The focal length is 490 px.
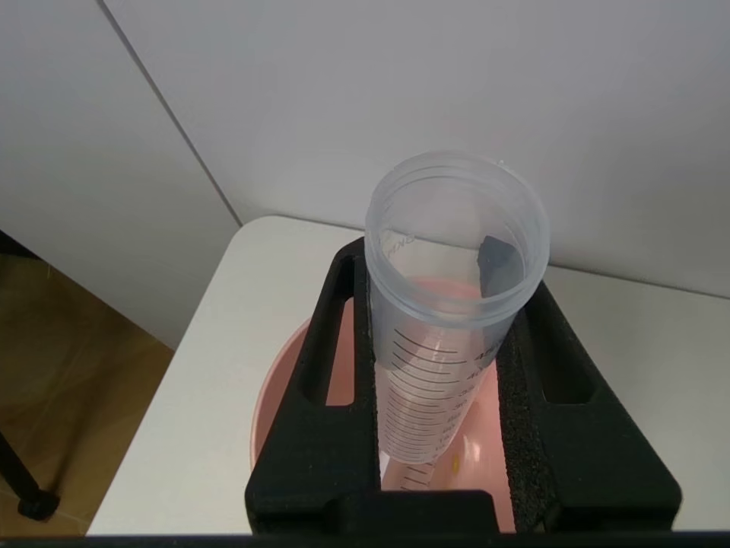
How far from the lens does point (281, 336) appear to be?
0.34m

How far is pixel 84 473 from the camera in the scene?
1083 millimetres

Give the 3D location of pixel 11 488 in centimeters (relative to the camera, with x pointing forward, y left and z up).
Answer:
(97.3, 67.8, -41.2)

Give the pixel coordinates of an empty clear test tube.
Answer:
[451, 304]

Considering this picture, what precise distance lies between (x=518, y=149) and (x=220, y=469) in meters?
0.25

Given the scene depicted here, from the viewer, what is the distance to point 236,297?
35.4cm

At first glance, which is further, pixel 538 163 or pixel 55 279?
pixel 55 279

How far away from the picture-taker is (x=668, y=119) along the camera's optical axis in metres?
0.20

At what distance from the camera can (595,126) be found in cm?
21.9

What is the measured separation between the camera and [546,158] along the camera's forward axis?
245mm

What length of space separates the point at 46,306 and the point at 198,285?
96.5 centimetres

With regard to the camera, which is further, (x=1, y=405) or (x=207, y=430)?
(x=1, y=405)

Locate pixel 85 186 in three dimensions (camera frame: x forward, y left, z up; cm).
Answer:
(44.4, 24.7, 7.7)

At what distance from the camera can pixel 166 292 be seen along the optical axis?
0.68m

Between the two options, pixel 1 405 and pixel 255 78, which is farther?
pixel 1 405

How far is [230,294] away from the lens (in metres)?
0.36

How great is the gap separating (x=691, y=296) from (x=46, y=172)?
52.0cm

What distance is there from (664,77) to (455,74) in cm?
8.5
